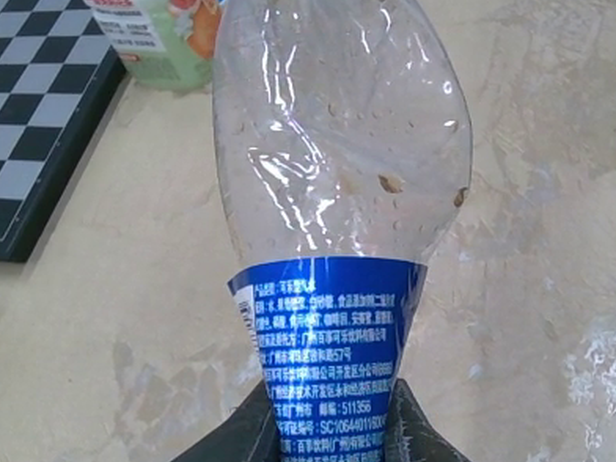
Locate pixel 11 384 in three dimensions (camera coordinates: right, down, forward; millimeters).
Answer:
(-190, 99, 407)

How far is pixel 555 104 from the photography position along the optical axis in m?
0.426

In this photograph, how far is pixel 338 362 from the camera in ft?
0.330

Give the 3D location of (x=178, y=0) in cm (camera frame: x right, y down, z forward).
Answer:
(-9.3, -16.7, 47.4)

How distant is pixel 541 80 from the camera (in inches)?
17.42

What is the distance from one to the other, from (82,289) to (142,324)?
5.9 centimetres

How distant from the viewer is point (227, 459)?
0.092 meters

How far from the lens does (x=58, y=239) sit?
47.1cm

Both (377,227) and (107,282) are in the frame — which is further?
(107,282)

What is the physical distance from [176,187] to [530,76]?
27.4 centimetres

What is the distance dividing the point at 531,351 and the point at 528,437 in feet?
0.163

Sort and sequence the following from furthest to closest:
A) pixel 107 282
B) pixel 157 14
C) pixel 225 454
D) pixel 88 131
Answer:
pixel 88 131 → pixel 157 14 → pixel 107 282 → pixel 225 454

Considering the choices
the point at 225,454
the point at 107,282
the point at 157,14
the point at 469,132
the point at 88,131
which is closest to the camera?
the point at 225,454

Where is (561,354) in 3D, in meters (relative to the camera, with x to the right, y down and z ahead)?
(0.141, 0.068, 0.323)

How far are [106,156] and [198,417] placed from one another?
0.803 ft

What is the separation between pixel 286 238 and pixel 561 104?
0.378 m

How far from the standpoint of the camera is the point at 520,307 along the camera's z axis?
1.133 ft

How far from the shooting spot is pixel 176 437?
355 millimetres

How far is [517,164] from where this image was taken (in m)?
0.404

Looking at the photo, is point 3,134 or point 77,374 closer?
point 77,374

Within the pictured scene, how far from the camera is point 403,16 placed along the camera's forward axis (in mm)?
124

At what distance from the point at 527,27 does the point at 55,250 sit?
39.4cm

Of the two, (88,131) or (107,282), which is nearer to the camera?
(107,282)
